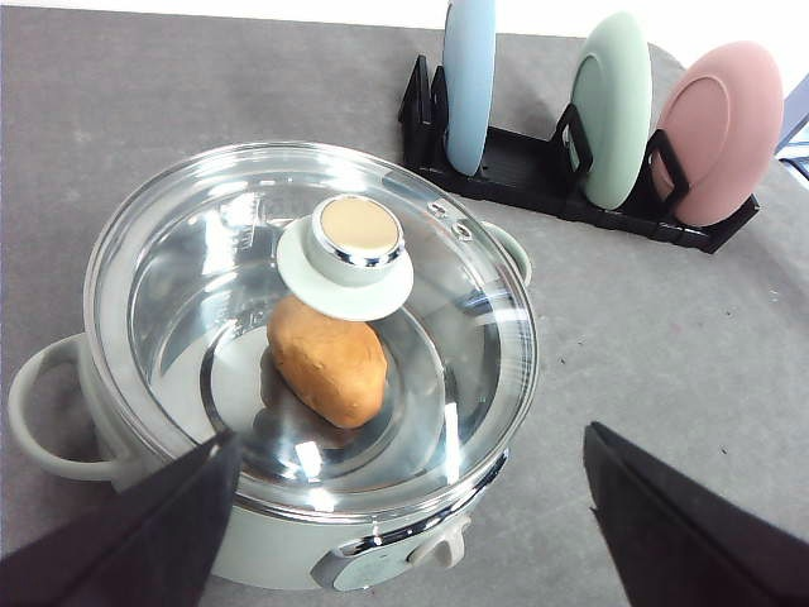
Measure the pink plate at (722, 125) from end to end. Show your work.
Real size ≈ 17.3 cm
Opposite edges: (711, 51), (735, 208)
Size in the image = √((735 - 711)² + (208 - 51)²) = 159 px
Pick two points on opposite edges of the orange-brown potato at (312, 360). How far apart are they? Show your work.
Real size ≈ 7.6 cm
Opposite edges: (269, 344), (385, 388)
Size in the image = √((385 - 269)² + (388 - 344)²) = 124 px
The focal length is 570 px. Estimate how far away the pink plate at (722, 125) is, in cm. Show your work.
Distance = focal length · real size / size in the image = 570 · 17.3 / 159 = 62.0 cm
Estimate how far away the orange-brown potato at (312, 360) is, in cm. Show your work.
Distance = focal length · real size / size in the image = 570 · 7.6 / 124 = 34.9 cm
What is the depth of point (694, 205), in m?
0.65
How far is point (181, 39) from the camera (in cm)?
64.1
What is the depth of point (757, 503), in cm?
50.4
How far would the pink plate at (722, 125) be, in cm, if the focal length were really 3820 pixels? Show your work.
Distance = focal length · real size / size in the image = 3820 · 17.3 / 159 = 415.6 cm
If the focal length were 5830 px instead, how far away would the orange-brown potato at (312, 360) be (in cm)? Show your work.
Distance = focal length · real size / size in the image = 5830 · 7.6 / 124 = 357.3 cm
